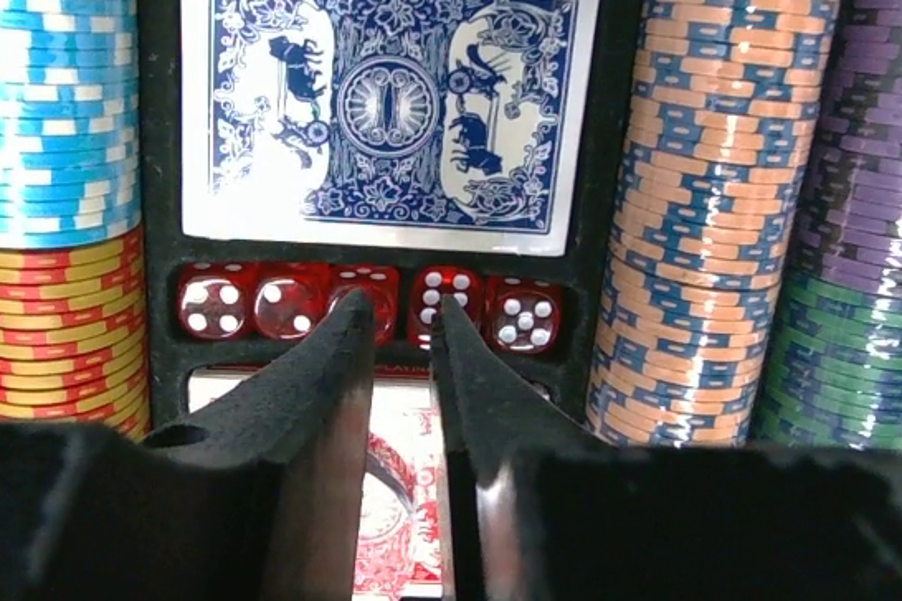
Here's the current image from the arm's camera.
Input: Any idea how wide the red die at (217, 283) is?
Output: I'd put it at 1.7cm.
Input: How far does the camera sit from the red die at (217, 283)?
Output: I'd say 17.1cm.
